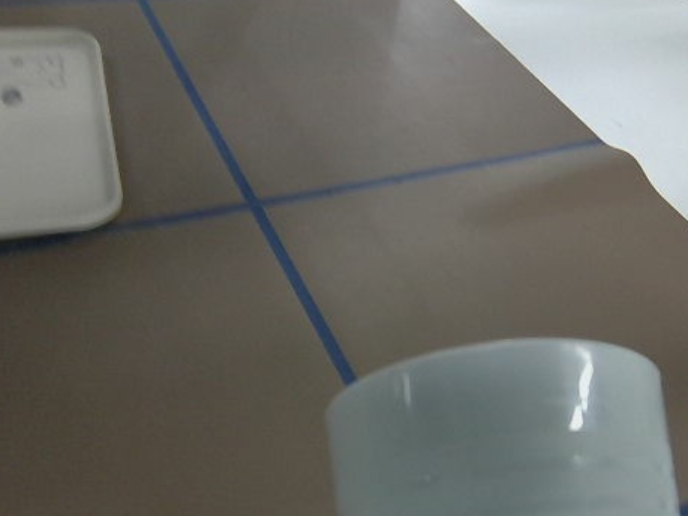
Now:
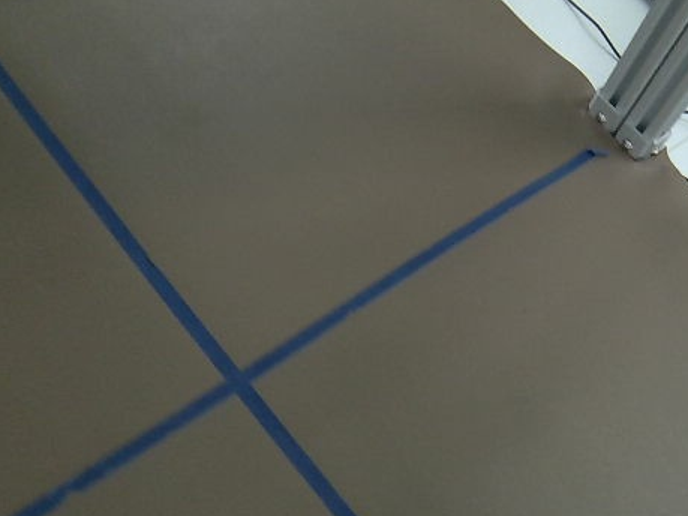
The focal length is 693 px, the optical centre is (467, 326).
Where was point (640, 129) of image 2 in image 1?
out of view
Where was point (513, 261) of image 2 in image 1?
out of view
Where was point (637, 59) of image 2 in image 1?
out of view
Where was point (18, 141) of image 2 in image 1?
[321, 363]
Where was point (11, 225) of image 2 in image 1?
[306, 438]
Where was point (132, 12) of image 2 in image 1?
[421, 260]
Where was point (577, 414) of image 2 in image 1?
out of view
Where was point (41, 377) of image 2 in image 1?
out of view
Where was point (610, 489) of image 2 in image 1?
out of view
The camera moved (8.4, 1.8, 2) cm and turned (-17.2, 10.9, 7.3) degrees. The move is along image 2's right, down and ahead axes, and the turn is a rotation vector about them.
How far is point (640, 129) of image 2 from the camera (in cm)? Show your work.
Same point in image 1: out of view, so can't triangulate
Depth ≈ 56.8 cm
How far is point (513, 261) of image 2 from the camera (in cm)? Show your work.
Same point in image 1: out of view, so can't triangulate
Depth ≈ 50.7 cm
